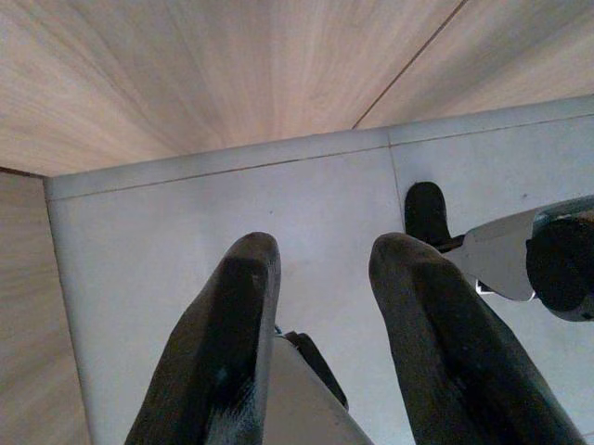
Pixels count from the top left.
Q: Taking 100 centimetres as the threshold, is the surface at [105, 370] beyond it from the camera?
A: nope
